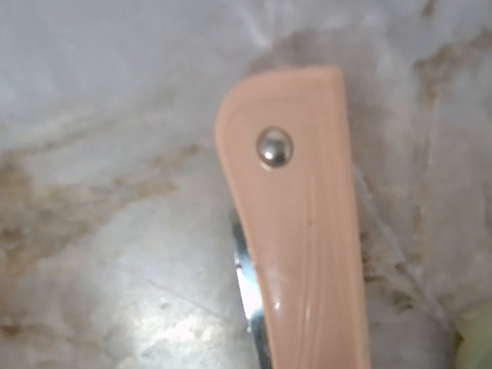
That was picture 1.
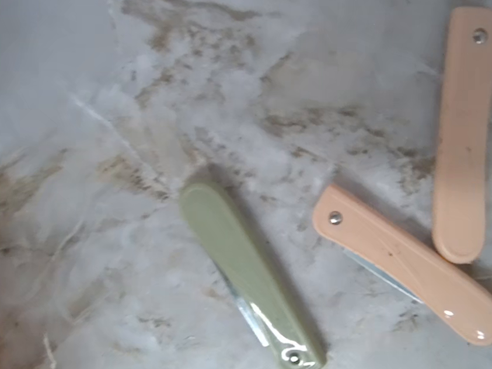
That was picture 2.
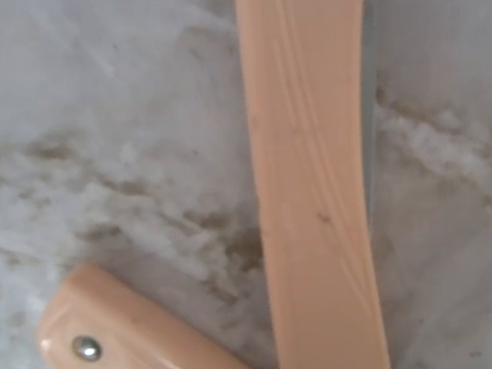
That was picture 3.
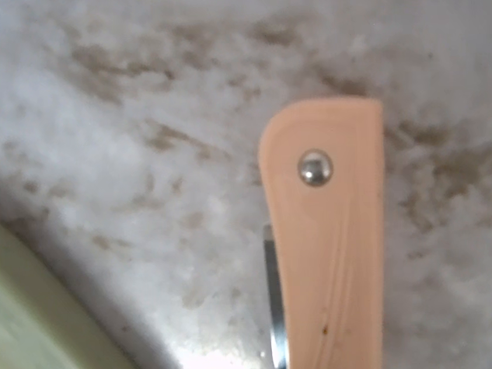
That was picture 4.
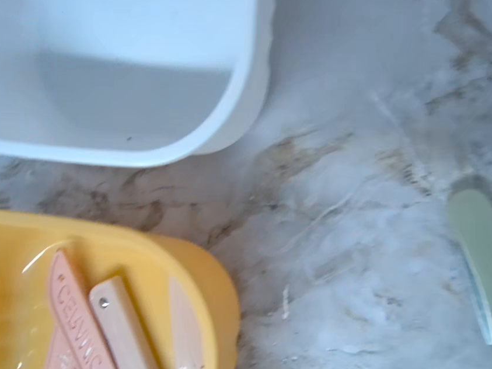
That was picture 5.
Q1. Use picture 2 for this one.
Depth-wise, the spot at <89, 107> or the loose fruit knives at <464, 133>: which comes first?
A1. The loose fruit knives at <464, 133>.

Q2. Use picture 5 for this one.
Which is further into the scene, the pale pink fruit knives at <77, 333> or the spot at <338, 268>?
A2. Probably the pale pink fruit knives at <77, 333>.

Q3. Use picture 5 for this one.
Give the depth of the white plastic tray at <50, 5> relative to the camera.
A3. Estimated at 26.9 cm.

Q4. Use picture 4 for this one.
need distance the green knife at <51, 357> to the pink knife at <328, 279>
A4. About 5.8 cm.

